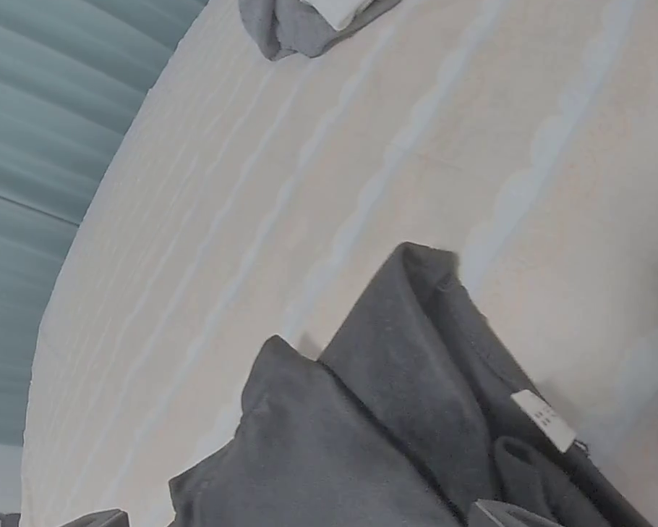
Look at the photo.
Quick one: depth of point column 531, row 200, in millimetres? Maybe 148 mm.
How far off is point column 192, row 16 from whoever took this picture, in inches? I'd say 48.0 in.
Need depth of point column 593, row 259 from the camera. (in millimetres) 123 mm.
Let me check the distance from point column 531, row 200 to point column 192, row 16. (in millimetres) 1504 mm or so.
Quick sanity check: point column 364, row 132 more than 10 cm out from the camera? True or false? true
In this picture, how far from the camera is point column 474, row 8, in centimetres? Depth: 21.1 cm.
